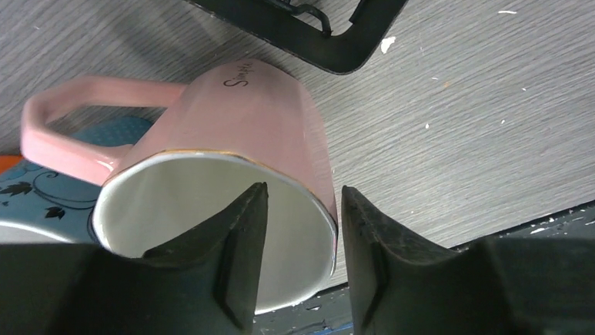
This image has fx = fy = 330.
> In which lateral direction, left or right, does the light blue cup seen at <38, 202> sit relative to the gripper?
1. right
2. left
2.
